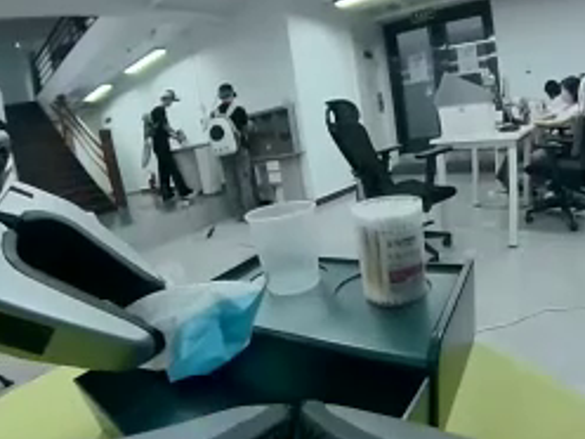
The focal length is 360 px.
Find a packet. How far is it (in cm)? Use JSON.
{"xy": [206, 324], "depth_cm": 16.4}
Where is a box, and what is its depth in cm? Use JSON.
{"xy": [312, 364], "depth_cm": 25.7}
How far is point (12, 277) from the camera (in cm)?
13.1
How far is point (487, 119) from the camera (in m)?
2.303
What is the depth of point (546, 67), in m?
4.415
